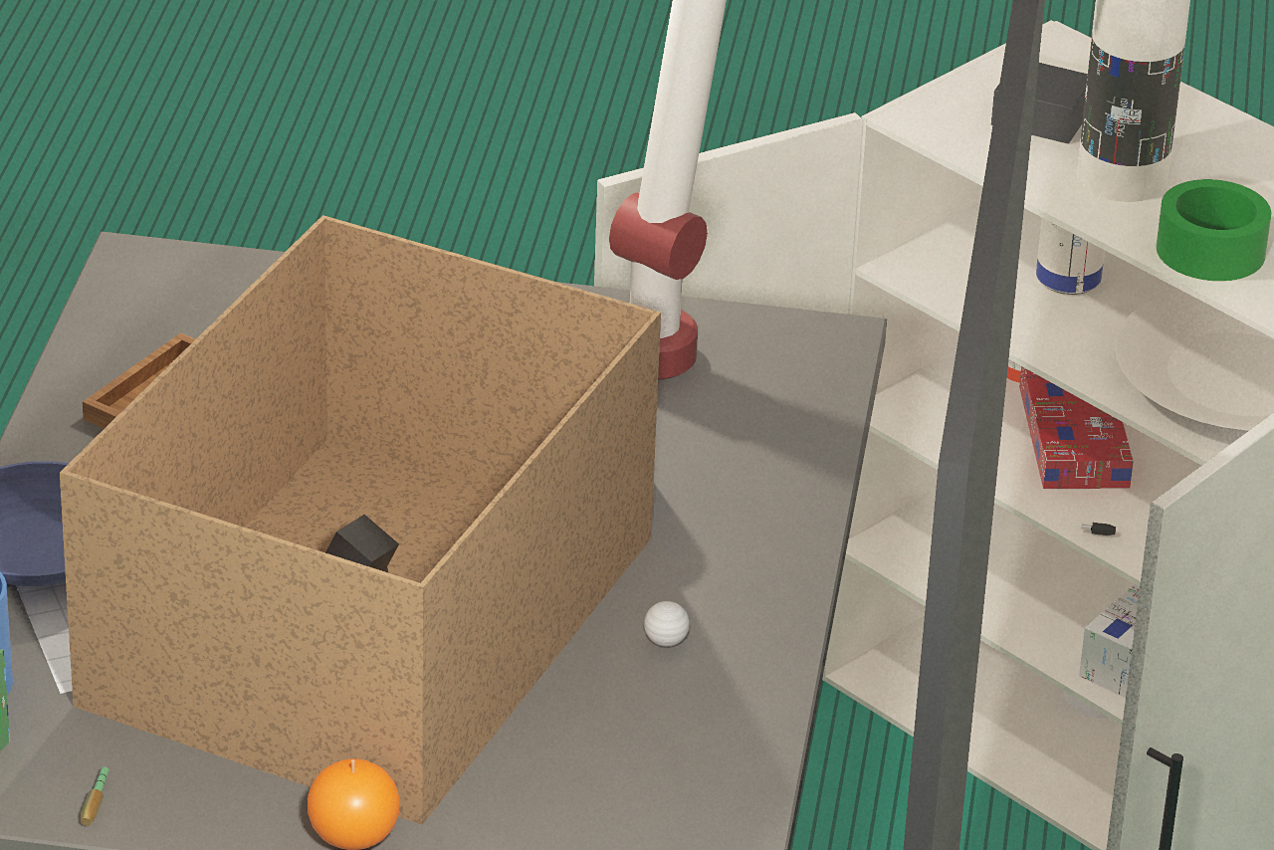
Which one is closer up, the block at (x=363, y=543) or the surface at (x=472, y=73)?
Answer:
The block at (x=363, y=543).
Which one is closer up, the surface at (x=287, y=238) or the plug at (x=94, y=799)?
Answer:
The plug at (x=94, y=799).
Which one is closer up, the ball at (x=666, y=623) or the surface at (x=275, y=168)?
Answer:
The ball at (x=666, y=623).
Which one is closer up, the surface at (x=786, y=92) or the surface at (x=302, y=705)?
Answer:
The surface at (x=302, y=705).
